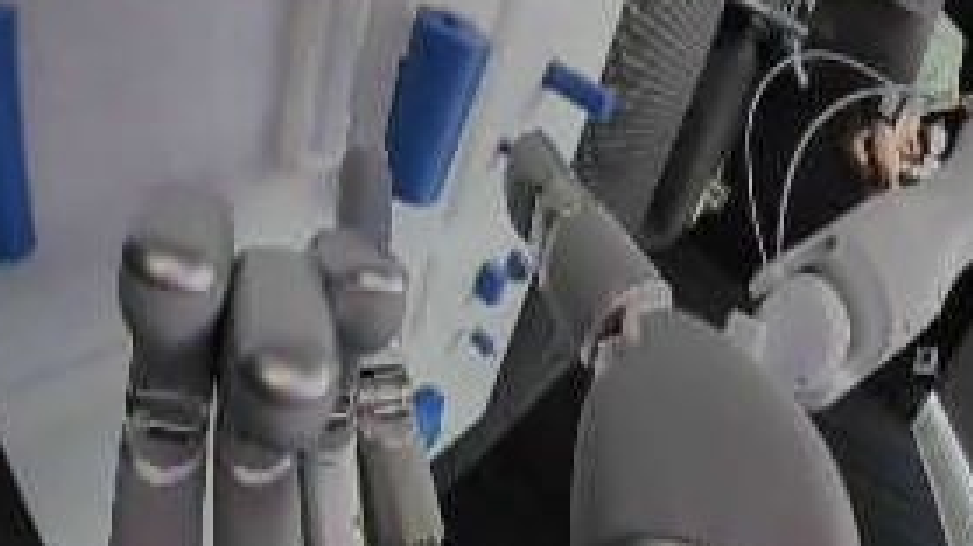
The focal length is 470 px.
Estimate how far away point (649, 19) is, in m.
0.382
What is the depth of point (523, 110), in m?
0.266
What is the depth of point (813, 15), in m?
0.950
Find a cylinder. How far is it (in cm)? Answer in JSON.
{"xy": [432, 96], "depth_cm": 16.5}
